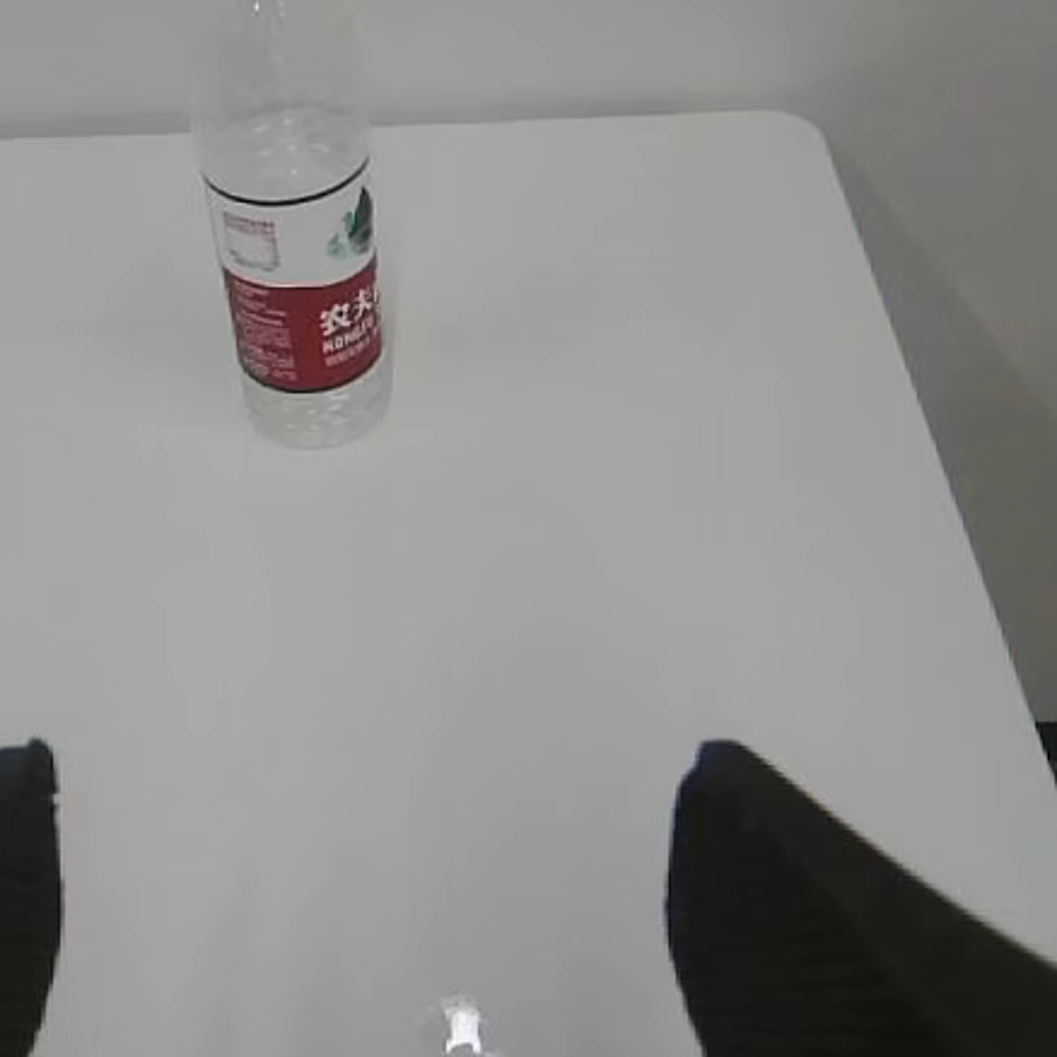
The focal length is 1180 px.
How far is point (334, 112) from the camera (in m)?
0.398
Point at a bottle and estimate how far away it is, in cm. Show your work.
Location: (278, 119)
Edge pixels: (212, 228), (376, 213)
Span in the image = sqrt((376 - 212)^2 + (228 - 213)^2) = 165 px
Physical span: about 5.9 cm
Depth = focal length * physical span / span in the image = 1180 * 5.9 / 165 = 42.2 cm
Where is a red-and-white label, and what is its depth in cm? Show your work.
Location: (300, 264)
Edge pixels: (228, 293), (374, 275)
Span in the image = sqrt((374 - 228)^2 + (293 - 275)^2) = 147 px
Physical span: about 5.6 cm
Depth = focal length * physical span / span in the image = 1180 * 5.6 / 147 = 45.0 cm
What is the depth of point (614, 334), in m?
0.540
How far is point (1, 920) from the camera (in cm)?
9.8
